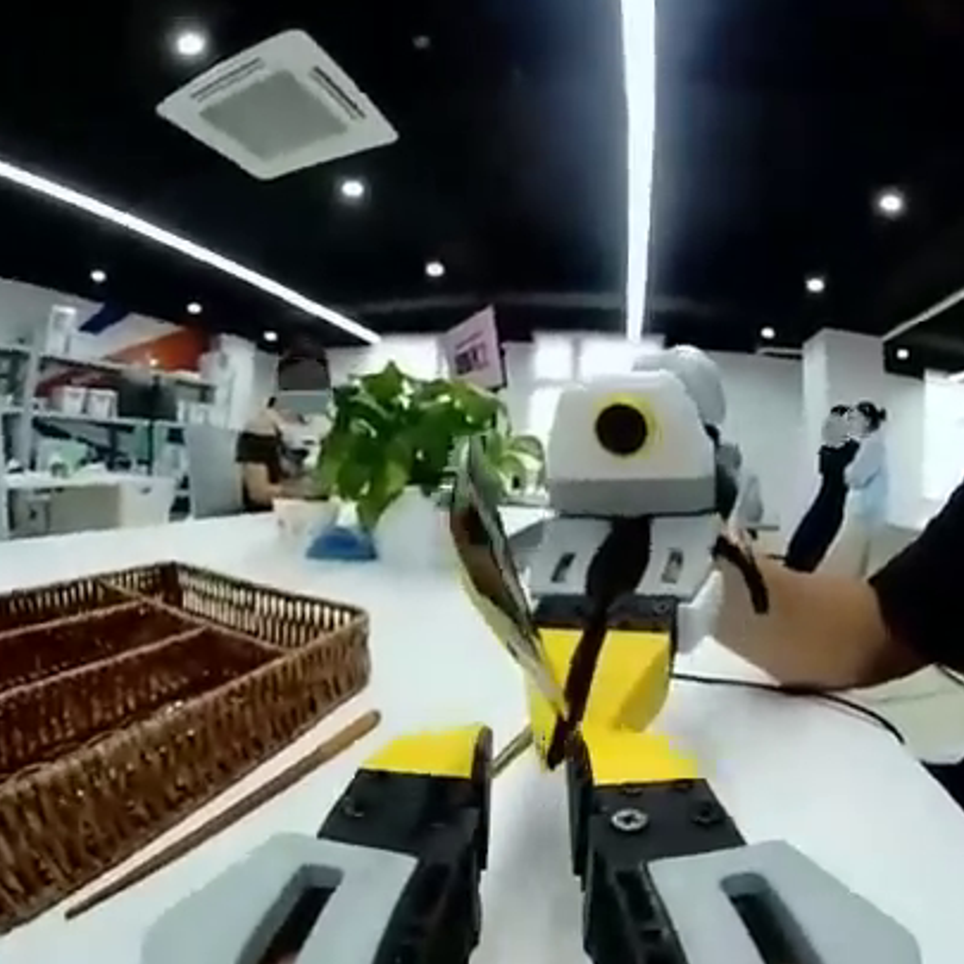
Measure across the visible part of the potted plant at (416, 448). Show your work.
Physical size ~ 25.2 cm
Endpoints: (355, 505), (480, 391)
Apparent size = sqrt((480 - 355)**2 + (505 - 391)**2) = 169 px
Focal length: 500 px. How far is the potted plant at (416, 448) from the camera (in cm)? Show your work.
Depth = focal length * physical size / apparent size = 500 * 25.2 / 169 = 74.6 cm
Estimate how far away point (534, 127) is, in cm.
216.7
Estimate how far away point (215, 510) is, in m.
1.517
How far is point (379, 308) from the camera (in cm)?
471.1
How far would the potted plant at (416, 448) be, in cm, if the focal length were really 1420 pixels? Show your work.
Depth = focal length * physical size / apparent size = 1420 * 25.2 / 169 = 211.7 cm
